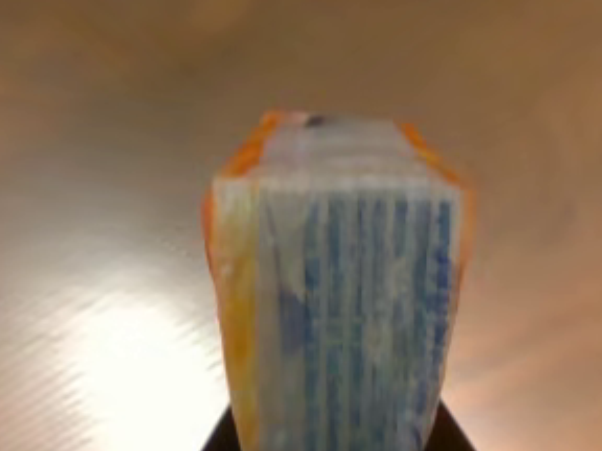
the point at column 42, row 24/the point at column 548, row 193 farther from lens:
The point at column 548, row 193
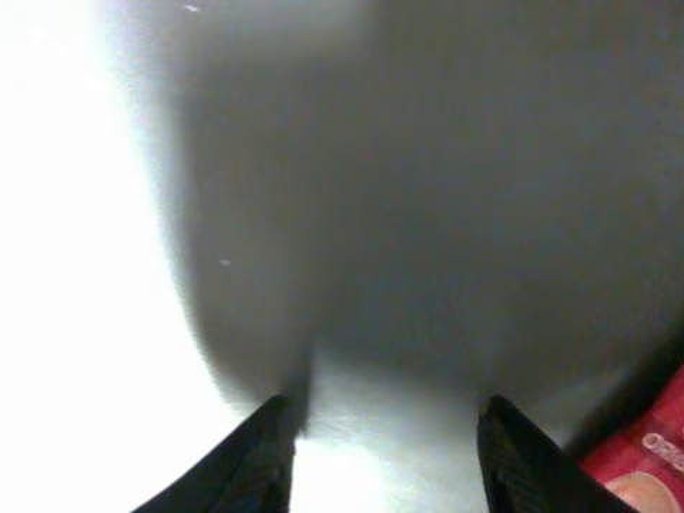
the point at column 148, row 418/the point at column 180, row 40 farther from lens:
The point at column 148, row 418
